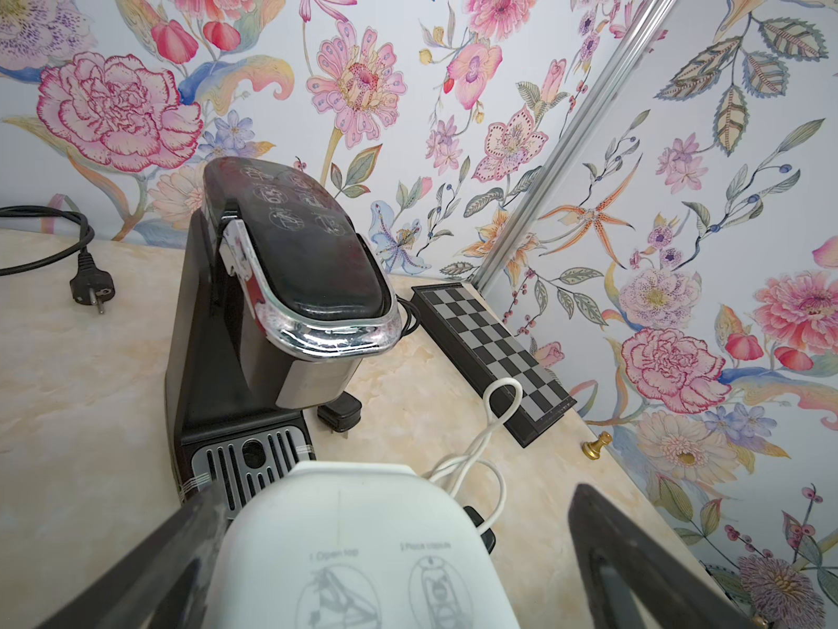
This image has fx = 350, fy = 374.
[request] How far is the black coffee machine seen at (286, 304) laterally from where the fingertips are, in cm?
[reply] 5.9 centimeters to the left
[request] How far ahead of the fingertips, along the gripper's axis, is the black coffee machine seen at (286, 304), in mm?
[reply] around 103 millimeters
